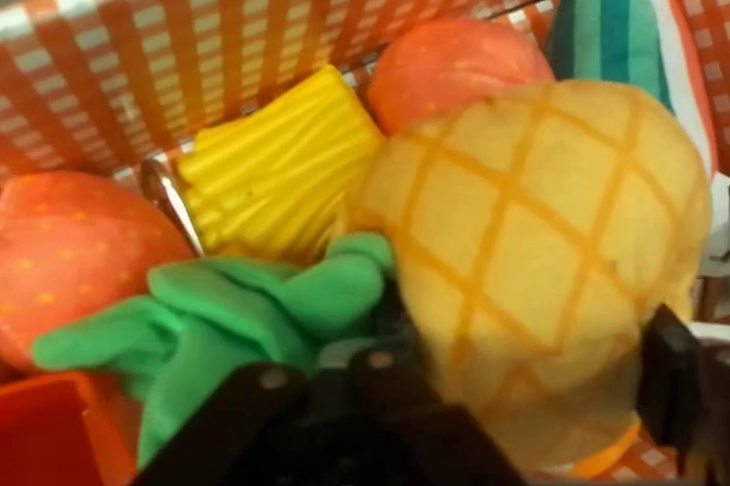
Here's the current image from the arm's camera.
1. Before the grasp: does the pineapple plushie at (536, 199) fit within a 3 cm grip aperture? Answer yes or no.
no
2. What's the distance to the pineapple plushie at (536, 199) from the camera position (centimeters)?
around 13.8 cm
